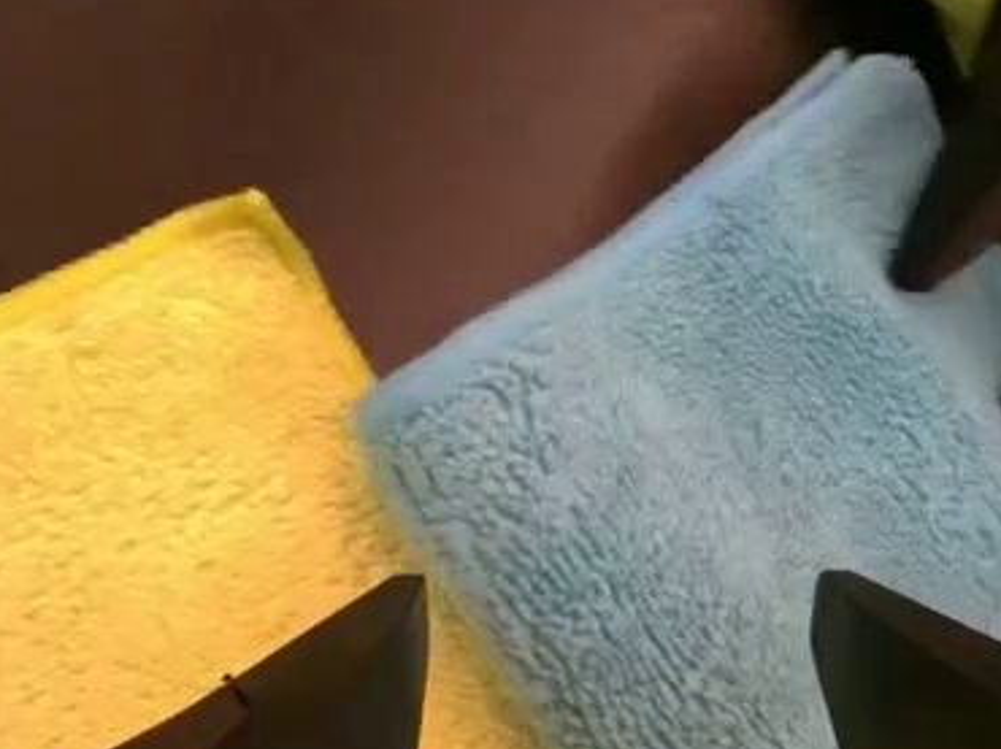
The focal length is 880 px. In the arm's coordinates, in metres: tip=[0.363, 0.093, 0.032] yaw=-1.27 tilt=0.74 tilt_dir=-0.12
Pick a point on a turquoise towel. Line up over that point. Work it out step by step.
Turquoise towel: at (750, 509)
Where the gripper would land: (541, 627)
Offset right in the picture: about 0.038 m
Offset up in the picture: about 0.021 m
Picture right, in the arm's axes = (cos(yaw), sin(yaw)) = (cos(-1.27), sin(-1.27)) = (0.296, -0.955)
Picture up, in the arm's axes = (-sin(yaw), cos(yaw)) = (0.955, 0.296)
Move = offset right * picture right + offset up * picture up = 0.038 * (0.296, -0.955) + 0.021 * (0.955, 0.296) = (0.031, -0.030) m
Target = tip + move = (0.363, 0.093) + (0.031, -0.030) = (0.394, 0.063) m
Length of the move = sqrt(0.031^2 + (-0.030)^2) = 0.043 m
Lined up to begin with (within 0.02 m)? 0.043 >= 0.02, so no
